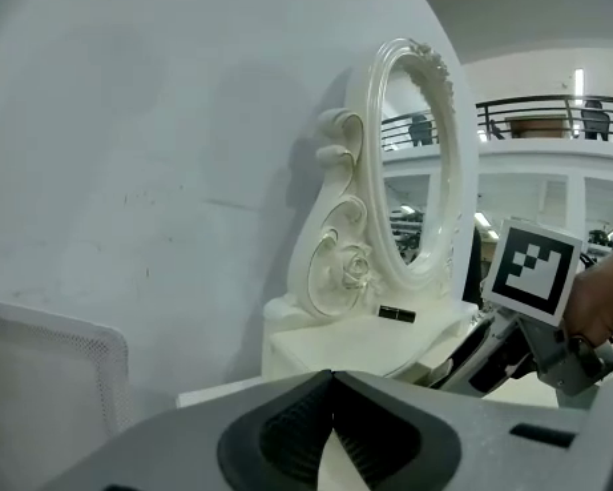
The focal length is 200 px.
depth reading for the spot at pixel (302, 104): 0.33 m
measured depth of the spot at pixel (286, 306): 0.26 m
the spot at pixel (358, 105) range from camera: 0.29 m
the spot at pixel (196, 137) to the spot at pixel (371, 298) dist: 0.39 m
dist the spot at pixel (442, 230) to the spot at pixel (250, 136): 0.62 m
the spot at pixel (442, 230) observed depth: 0.59 m
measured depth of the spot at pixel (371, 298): 0.36 m
